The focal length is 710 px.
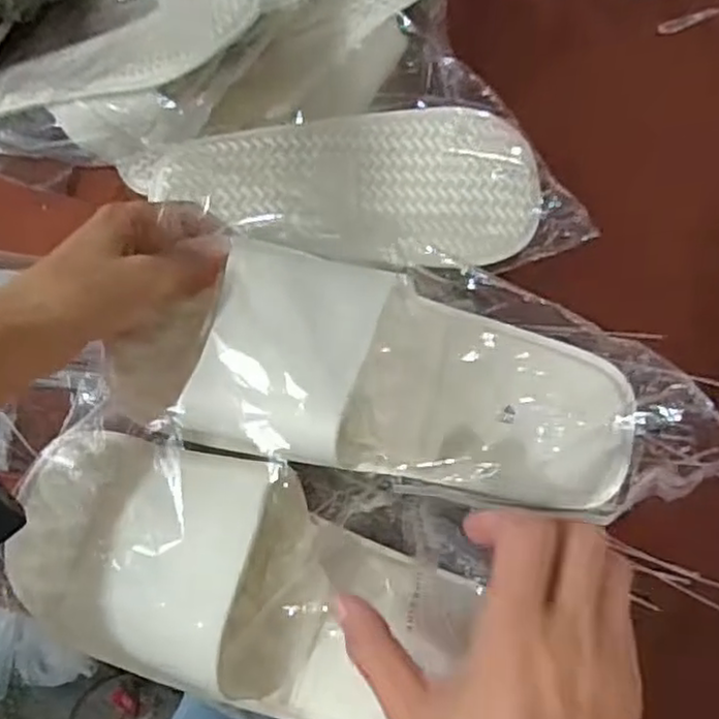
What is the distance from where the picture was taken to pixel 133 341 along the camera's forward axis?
0.362 m

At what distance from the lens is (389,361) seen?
37.2 cm

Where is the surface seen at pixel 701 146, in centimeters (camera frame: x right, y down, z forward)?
(22.3, -13.6, 53.0)

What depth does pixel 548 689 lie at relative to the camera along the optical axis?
246mm

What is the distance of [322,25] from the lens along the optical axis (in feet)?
1.553

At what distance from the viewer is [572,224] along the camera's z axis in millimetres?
459

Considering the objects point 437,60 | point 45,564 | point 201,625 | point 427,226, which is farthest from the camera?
point 437,60

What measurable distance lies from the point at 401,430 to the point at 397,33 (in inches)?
10.16

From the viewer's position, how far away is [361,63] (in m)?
0.470

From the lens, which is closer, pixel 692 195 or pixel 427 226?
pixel 427 226

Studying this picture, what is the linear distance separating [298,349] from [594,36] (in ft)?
1.306

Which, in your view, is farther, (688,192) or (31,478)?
(688,192)

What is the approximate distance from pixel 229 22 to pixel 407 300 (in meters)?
0.190

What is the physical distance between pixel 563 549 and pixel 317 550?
124mm

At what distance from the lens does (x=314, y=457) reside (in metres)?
0.306

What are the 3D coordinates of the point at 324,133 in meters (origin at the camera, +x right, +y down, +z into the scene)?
(-0.024, -0.129, 0.441)

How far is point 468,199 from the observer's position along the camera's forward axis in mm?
445

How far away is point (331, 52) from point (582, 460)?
0.938ft

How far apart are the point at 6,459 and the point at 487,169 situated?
32.7 centimetres

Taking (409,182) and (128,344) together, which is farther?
(409,182)

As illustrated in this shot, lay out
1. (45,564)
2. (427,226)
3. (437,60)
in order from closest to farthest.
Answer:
1. (45,564)
2. (427,226)
3. (437,60)

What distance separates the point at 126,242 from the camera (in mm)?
337

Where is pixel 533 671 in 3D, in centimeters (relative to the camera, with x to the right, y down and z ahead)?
(6.0, 11.1, 24.8)
